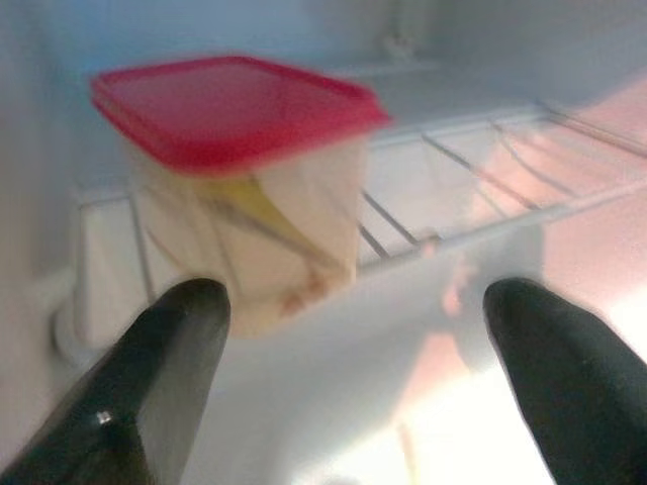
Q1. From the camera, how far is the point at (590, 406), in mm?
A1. 65 millimetres

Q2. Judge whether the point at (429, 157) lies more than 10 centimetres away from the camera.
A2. Yep

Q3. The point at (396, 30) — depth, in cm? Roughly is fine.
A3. 37 centimetres

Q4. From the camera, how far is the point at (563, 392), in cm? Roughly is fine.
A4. 7 centimetres

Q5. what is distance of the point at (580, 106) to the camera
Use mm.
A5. 292 millimetres

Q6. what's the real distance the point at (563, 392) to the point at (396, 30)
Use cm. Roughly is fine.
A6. 37 centimetres

